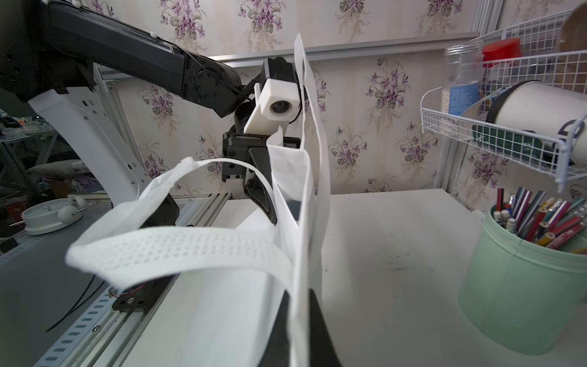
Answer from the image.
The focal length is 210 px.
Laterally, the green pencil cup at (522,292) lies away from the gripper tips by 0.270 m to the right.
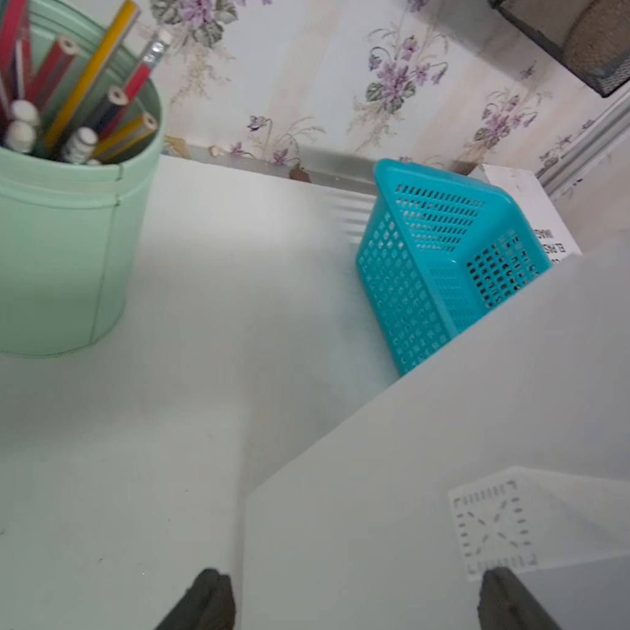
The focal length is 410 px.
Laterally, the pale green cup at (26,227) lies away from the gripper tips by 0.146 m to the left.
